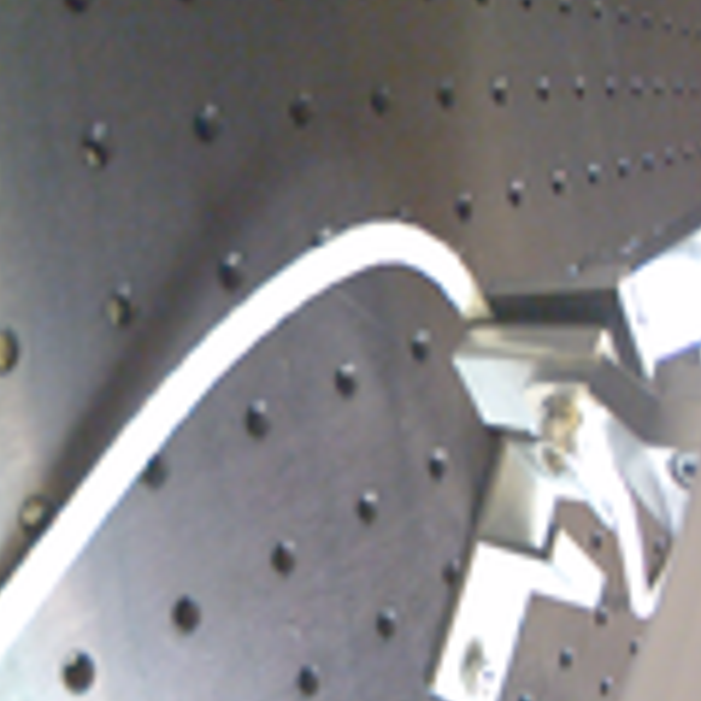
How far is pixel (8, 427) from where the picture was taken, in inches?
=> 4.0 in
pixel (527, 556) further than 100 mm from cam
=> Yes
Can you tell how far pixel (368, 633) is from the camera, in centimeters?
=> 15.0 cm
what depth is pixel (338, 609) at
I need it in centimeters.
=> 14.5 cm
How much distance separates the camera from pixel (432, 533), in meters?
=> 0.164 m
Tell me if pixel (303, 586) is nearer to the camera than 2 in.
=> No
